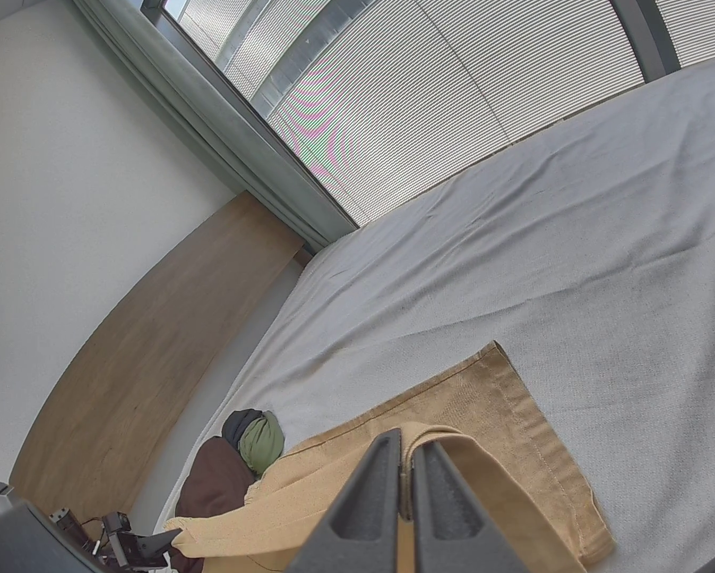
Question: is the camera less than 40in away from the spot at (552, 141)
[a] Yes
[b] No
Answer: a

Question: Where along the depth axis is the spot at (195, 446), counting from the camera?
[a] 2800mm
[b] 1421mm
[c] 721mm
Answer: c

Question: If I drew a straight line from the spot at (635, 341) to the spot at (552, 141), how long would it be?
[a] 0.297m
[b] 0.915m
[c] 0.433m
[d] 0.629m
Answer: d

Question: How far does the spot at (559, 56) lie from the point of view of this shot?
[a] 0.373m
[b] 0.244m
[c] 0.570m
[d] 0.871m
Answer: c

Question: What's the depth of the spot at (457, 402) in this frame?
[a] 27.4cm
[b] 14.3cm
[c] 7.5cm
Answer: a

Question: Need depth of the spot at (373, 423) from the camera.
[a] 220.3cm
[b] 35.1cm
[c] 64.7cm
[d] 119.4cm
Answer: b

